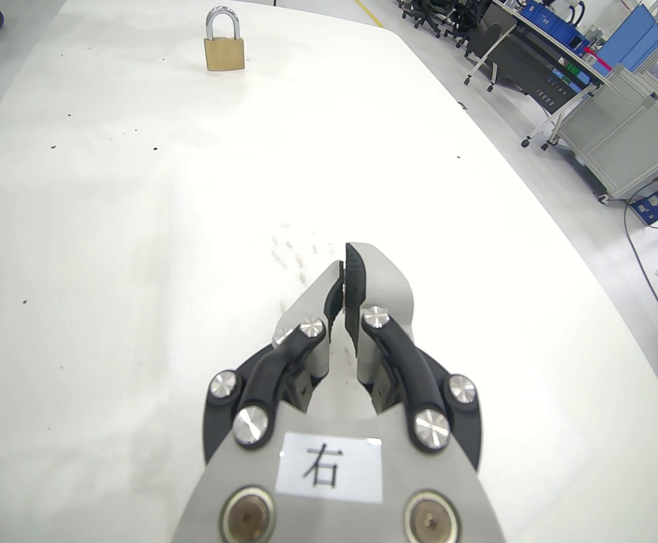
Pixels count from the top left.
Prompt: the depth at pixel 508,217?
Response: 286 millimetres

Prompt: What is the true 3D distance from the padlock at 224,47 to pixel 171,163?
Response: 181 millimetres

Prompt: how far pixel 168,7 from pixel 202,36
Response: 133 millimetres

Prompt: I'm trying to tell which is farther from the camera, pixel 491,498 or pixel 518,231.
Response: pixel 518,231

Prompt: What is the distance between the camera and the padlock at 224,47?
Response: 273 millimetres

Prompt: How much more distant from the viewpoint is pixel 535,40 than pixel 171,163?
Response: 1900 millimetres

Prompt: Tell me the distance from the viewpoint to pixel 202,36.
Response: 330 millimetres

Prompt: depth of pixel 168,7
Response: 361 millimetres

